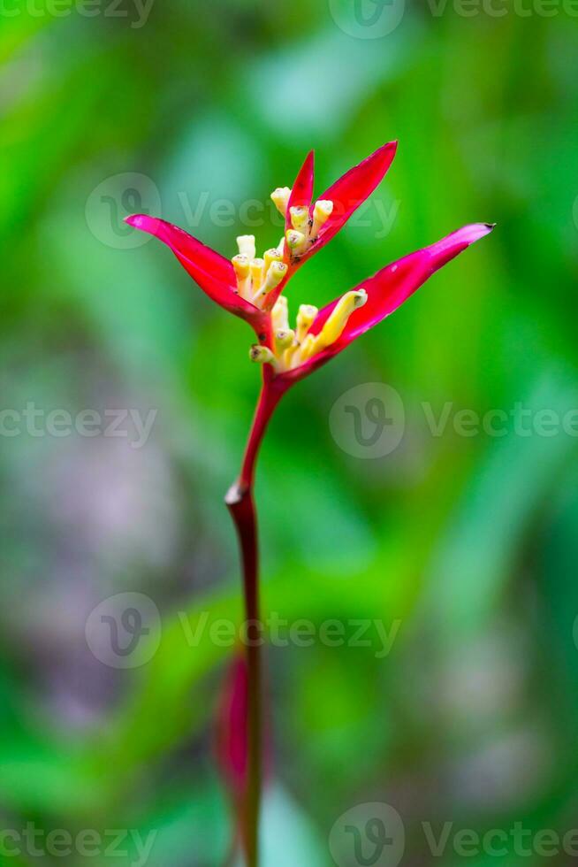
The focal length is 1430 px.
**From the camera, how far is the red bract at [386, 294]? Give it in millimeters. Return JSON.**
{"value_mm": 505}

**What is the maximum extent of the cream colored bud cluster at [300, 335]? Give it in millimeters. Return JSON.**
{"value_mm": 47}

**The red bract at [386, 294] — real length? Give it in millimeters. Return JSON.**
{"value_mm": 92}

